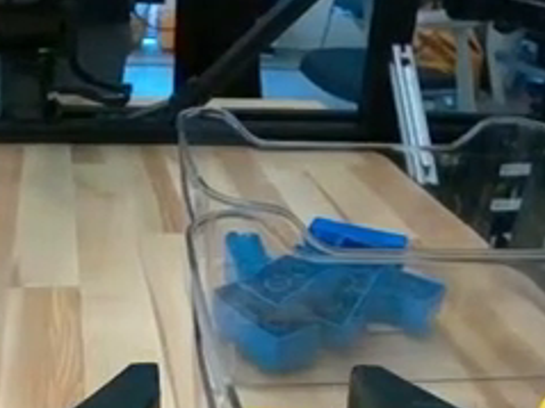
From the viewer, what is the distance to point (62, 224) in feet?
1.379

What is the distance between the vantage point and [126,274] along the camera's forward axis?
1.250 ft

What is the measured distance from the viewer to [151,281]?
0.379 meters

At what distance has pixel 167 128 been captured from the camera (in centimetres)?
57.1

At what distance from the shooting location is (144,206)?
456 mm

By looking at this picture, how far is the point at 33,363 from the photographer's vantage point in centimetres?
30.7

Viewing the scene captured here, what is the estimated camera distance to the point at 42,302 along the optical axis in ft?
1.144

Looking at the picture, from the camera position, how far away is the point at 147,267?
1.276 ft
